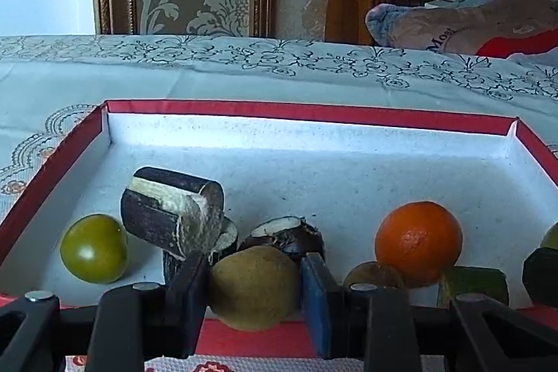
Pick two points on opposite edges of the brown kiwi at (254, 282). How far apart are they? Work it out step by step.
True size ≈ 2.5 cm
Endpoints: (254, 247), (254, 331)
Size in pixels = 331 - 247 = 84 px
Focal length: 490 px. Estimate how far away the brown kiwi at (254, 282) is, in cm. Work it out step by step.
Distance from the camera = focal length * true size / size in pixels = 490 * 2.5 / 84 = 14.6 cm
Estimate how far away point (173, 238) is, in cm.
18.8
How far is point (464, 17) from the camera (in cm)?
117.8
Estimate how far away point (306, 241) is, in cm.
20.5
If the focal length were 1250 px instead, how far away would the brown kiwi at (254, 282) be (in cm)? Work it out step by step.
Distance from the camera = focal length * true size / size in pixels = 1250 * 2.5 / 84 = 37.2 cm
